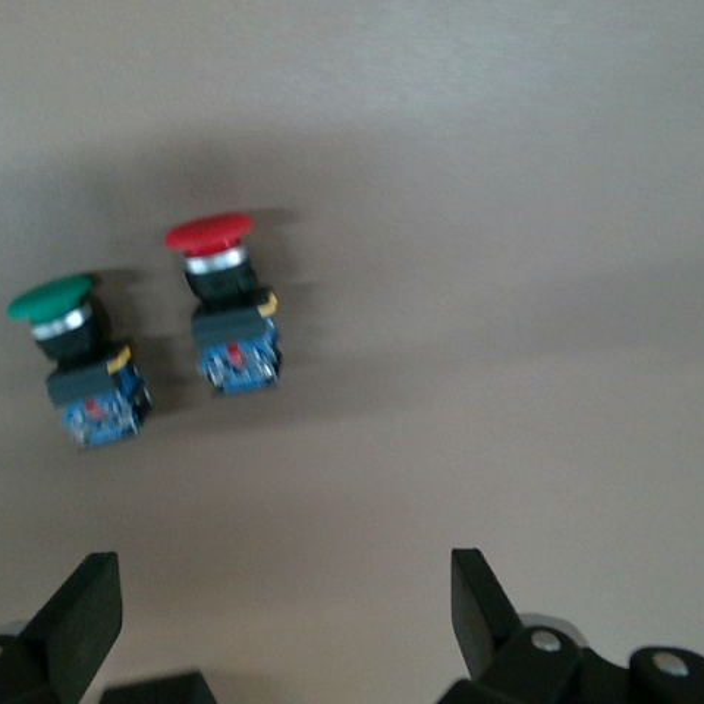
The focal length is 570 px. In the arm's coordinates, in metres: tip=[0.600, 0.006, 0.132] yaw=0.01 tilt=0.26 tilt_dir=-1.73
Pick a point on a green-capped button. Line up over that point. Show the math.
Green-capped button: at (53, 299)
Where the gripper would land: (311, 372)
Offset right in the image ~ -0.114 m
Offset up in the image ~ 0.048 m
Image right, in the arm's axes = (cos(yaw), sin(yaw)) = (cos(0.01), sin(0.01)) = (1.000, 0.010)
Image up, in the arm's axes = (-sin(yaw), cos(yaw)) = (-0.010, 1.000)
Move = offset right * image right + offset up * image up = -0.114 * (1.000, 0.010) + 0.048 * (-0.010, 1.000) = (-0.114, 0.047) m
Target = tip + move = (0.600, 0.006) + (-0.114, 0.047) = (0.486, 0.053) m
Distance to move = sqrt((-0.114)**2 + 0.047**2) = 0.123 m
Lined up to begin with (within 0.02 m)? 0.123 >= 0.02, so no
